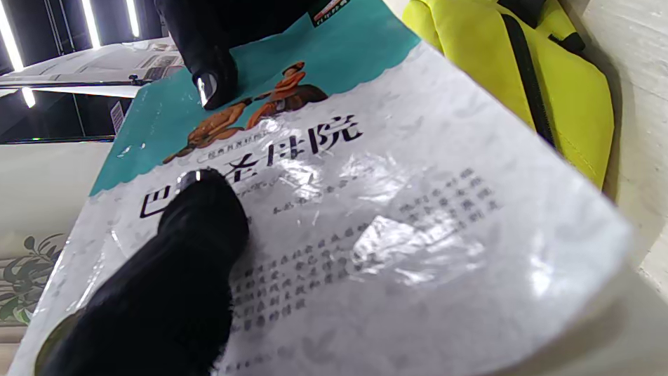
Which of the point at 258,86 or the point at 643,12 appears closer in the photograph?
the point at 258,86

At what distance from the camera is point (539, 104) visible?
269mm

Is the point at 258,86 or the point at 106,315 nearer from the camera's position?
the point at 106,315

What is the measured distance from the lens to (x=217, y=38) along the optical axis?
193mm

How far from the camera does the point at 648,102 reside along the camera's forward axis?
0.829ft

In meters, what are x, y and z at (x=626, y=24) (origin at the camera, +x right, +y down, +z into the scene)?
(0.175, -0.098, 0.266)

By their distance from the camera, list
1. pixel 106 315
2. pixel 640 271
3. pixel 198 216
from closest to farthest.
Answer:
pixel 106 315 < pixel 198 216 < pixel 640 271

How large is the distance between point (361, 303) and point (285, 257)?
0.024 meters

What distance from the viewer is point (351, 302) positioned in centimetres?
8.0

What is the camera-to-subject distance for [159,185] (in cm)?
14.1

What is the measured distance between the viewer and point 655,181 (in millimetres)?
248

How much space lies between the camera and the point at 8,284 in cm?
63.4

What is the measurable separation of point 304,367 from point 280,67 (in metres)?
0.151

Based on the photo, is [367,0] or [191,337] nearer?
[191,337]

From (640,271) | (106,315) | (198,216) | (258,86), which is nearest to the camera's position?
(106,315)

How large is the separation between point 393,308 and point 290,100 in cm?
10.9

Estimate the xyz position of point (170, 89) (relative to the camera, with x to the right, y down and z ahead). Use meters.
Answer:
(-0.088, -0.053, 0.200)

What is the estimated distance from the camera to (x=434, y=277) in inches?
3.16

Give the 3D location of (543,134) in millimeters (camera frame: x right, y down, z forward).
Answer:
(129, -32, 263)

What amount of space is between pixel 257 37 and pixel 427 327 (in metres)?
0.203

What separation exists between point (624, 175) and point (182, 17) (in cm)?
27.8

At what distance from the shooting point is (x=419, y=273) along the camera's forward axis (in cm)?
8.1

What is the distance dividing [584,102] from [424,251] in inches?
9.26
